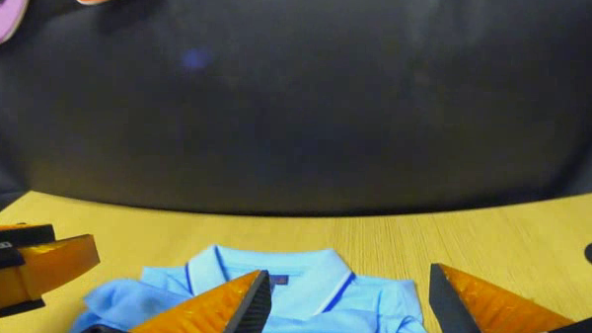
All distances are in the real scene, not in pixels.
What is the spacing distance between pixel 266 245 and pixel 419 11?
1.091ft

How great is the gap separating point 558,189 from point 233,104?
1.598 feet

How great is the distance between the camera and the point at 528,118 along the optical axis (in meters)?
0.30

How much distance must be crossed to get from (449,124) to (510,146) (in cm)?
9.9

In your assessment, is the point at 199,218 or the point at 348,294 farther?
the point at 199,218

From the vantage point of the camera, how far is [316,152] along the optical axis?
35.0 centimetres

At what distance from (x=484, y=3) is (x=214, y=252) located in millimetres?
421

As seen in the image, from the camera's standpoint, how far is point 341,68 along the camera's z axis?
0.30 m

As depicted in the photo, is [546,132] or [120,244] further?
[120,244]

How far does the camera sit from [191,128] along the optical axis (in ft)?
1.15

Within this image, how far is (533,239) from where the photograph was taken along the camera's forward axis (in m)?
0.28

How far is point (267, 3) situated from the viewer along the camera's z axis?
26.9 centimetres

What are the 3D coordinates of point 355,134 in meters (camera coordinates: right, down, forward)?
(0.064, -0.038, 0.334)

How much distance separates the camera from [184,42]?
296 mm

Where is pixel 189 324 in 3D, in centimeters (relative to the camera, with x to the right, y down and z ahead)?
(-4.1, 6.5, 9.7)

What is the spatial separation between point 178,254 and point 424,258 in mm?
281

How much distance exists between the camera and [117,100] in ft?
1.10

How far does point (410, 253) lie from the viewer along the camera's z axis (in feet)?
1.02

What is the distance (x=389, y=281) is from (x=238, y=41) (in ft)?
1.00

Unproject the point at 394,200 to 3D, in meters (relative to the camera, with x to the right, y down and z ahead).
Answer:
(0.120, 0.049, 0.377)

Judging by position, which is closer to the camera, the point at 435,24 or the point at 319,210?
the point at 435,24
